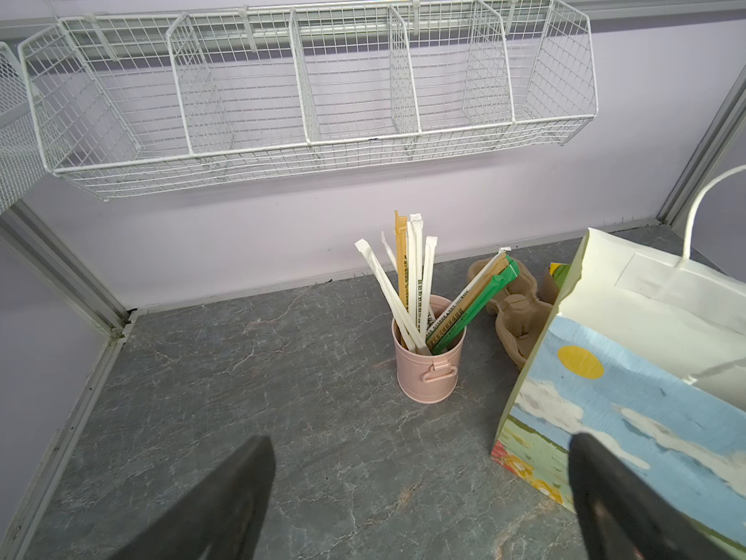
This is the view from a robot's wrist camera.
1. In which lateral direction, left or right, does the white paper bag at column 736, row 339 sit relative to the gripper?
Hmm, right.
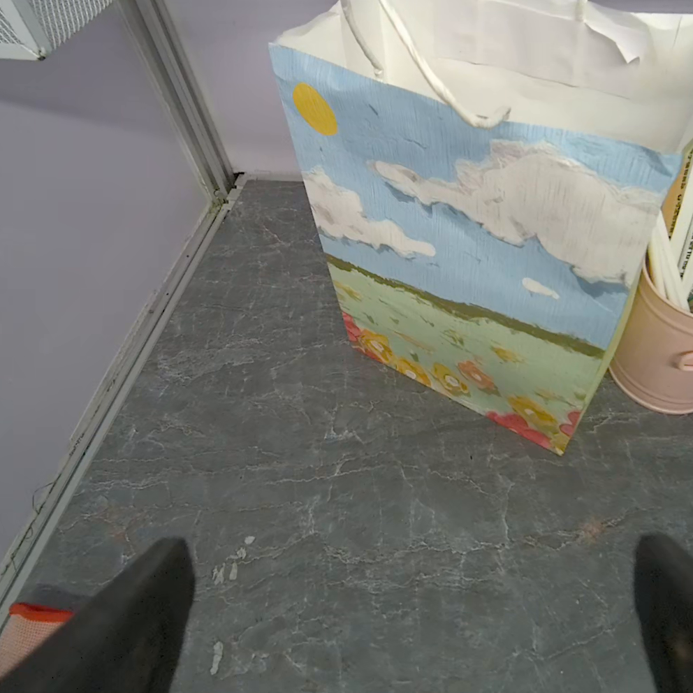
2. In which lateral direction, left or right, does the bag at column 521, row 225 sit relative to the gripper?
Hmm, right.
